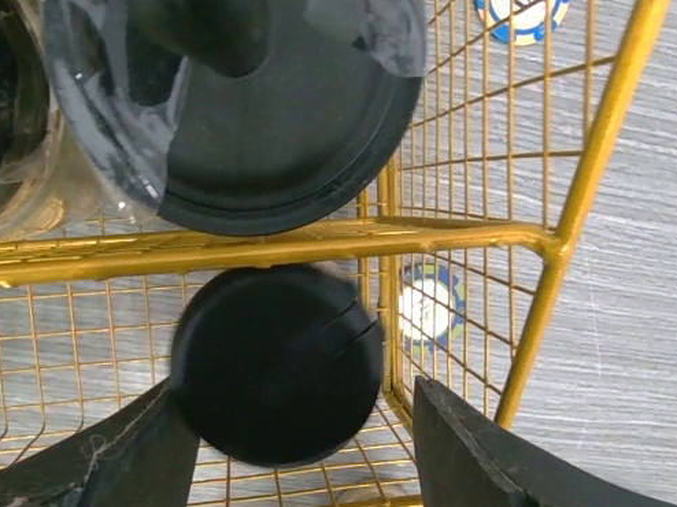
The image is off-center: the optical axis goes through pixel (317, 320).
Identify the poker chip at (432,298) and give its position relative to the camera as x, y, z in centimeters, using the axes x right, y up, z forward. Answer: (4.8, 0.9, 25.0)
